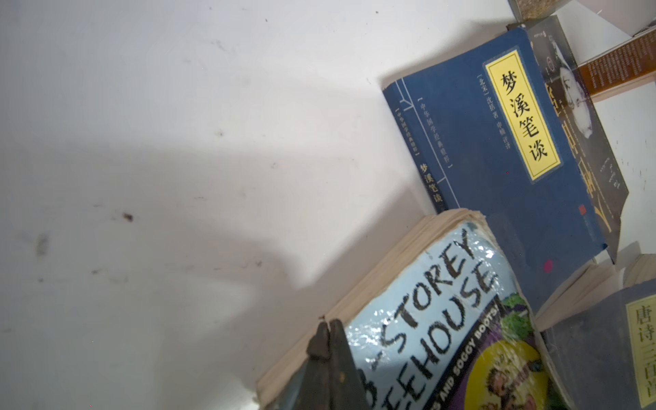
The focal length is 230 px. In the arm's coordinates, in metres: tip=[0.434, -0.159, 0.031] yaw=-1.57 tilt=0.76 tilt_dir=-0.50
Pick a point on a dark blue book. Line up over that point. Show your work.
Dark blue book: pixel (475, 113)
Spot straight below the gripper: (309, 317)
Gap right in the picture ≈ 0.117 m
Gap up in the picture ≈ 0.120 m
Picture right, in the arm's axes = (cos(yaw), sin(yaw)) = (cos(-1.57), sin(-1.57)) = (0.001, -1.000)
Picture up, in the arm's axes = (-sin(yaw), cos(yaw)) = (1.000, 0.001)
Move = gap right × picture right + gap up × picture up = 0.117 × (0.001, -1.000) + 0.120 × (1.000, 0.001) = (0.120, -0.117) m
Goal = tip + move = (0.434, -0.159) + (0.120, -0.117) = (0.554, -0.276) m
Distance to move = √(0.120² + (-0.117)²) = 0.168 m
Lined up to begin with (within 0.02 m)? 0.168 ≥ 0.02, so no
